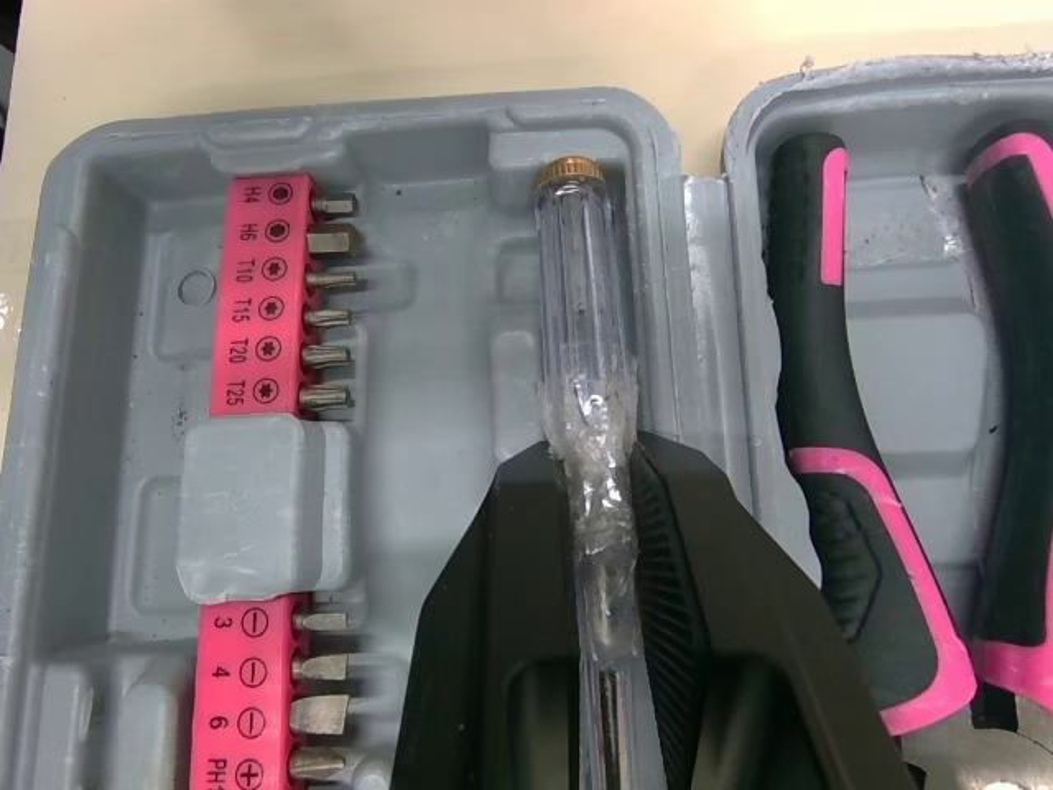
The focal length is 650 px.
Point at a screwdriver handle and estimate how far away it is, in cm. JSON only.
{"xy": [882, 596], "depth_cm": 10.1}
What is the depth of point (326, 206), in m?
0.128
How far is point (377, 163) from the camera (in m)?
0.131
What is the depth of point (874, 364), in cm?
12.0
